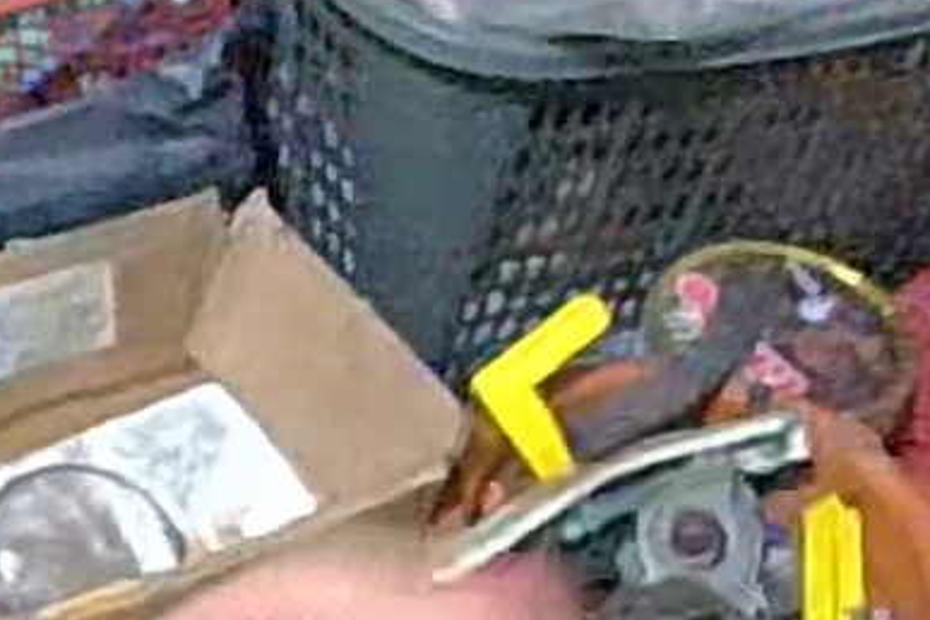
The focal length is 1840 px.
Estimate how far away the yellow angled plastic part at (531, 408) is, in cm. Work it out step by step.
Endpoints: (478, 412), (610, 307)
Real size ≈ 8.5 cm
Size in pixels = √((610 − 478)² + (412 − 307)²) = 169 px
Distance = focal length × real size / size in pixels = 1840 × 8.5 / 169 = 92.5 cm
